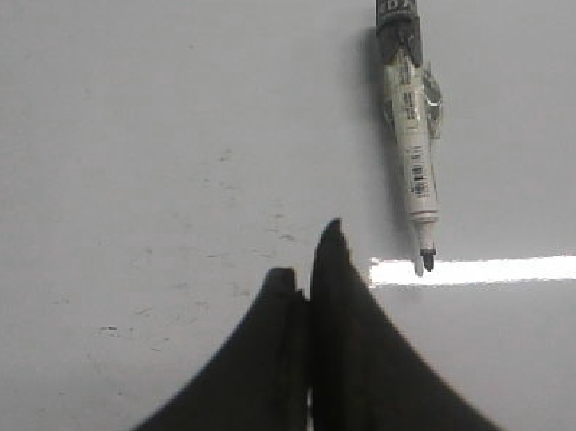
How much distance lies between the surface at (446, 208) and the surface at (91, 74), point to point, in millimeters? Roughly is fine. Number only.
188
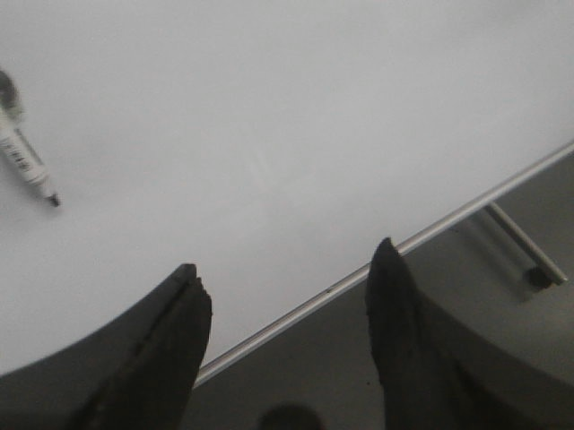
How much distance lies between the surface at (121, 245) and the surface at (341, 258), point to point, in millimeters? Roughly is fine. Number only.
216
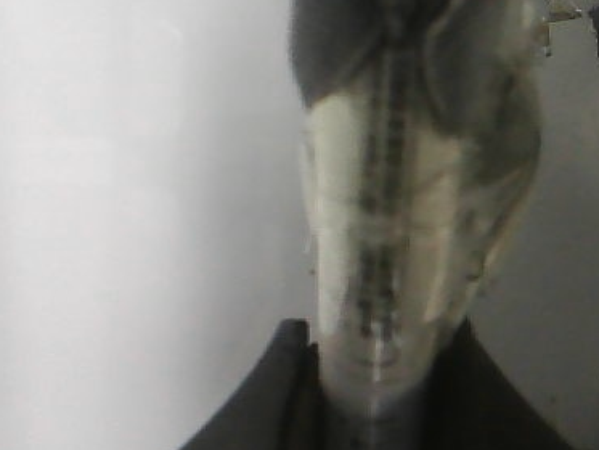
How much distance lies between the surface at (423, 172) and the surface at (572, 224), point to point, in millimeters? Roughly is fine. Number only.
971
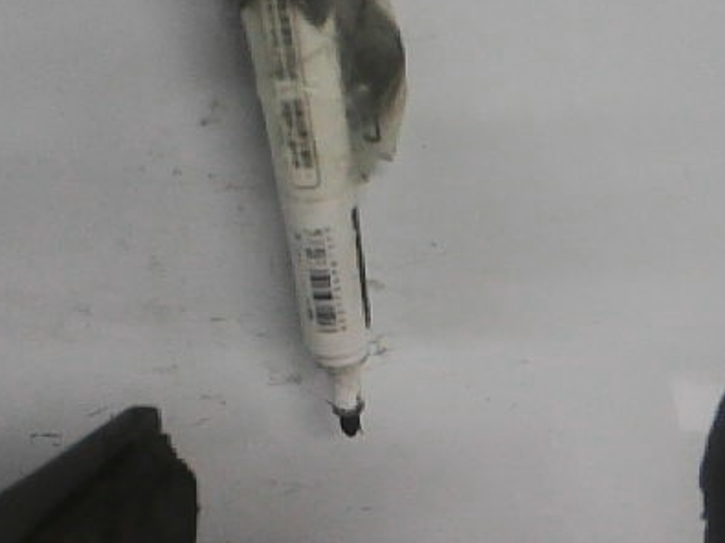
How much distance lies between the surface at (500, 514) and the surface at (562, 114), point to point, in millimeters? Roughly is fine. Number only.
112
